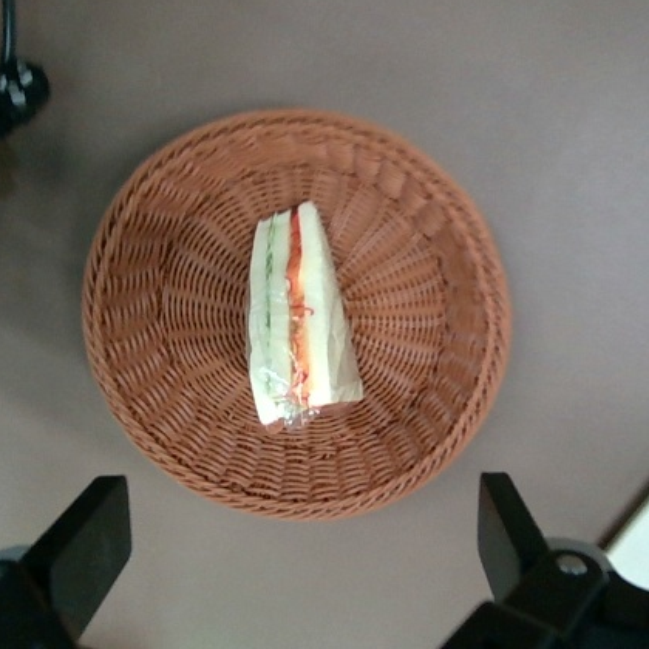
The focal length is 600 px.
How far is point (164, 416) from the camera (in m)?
0.448
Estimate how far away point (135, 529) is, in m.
0.510
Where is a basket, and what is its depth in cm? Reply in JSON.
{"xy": [416, 404], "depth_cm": 46.4}
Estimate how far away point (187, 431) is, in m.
0.456
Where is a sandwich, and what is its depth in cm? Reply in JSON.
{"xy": [299, 316], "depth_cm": 36.7}
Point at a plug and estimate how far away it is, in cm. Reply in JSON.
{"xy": [16, 85], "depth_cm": 40.3}
